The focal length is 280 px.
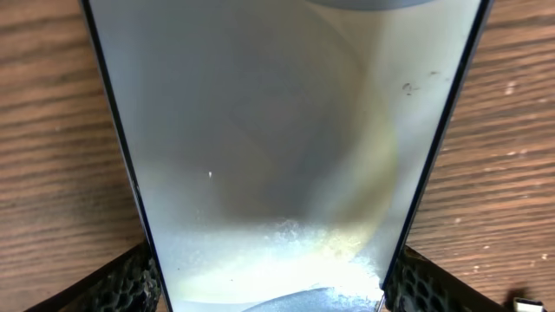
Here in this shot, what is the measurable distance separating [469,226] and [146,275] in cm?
10.2

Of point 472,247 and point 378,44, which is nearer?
point 378,44

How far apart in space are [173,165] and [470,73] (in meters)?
0.07

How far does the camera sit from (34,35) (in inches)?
2.41

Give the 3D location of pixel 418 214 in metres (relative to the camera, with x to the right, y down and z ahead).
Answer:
(0.044, 0.018, 0.087)

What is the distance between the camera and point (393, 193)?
7.4 centimetres

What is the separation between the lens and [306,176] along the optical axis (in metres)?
0.07

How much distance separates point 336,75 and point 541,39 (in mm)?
46

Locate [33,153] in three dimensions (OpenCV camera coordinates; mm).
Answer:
(-67, -1, 77)

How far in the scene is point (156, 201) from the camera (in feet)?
0.24

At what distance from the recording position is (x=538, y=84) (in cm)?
6.6

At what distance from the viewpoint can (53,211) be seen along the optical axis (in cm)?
8.7

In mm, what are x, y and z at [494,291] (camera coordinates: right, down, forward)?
(83, 51, 106)

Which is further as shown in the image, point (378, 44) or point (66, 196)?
point (66, 196)

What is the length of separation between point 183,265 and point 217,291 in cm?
1.5

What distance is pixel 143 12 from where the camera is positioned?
0.181ft

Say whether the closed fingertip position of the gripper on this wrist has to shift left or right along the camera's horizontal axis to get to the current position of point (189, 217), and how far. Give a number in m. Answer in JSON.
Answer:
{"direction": "left", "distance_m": 0.023}

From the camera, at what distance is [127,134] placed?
0.07 metres

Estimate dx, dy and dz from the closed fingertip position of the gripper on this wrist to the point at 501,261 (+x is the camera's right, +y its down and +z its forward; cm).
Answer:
(8.0, 0.3, 0.3)

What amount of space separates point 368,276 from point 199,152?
2.54 inches

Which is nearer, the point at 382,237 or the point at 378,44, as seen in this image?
the point at 378,44

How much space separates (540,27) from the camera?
2.37 inches

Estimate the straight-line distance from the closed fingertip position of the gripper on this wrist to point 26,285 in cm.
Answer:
9.7

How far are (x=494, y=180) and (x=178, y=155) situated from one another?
88 millimetres
